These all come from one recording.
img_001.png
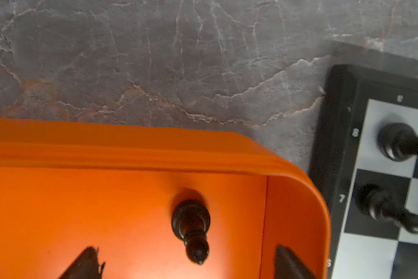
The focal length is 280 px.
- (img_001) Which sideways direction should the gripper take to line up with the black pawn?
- right
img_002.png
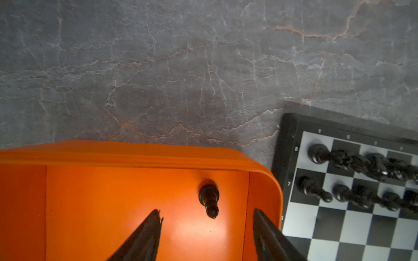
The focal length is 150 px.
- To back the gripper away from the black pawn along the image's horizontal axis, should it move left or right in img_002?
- left
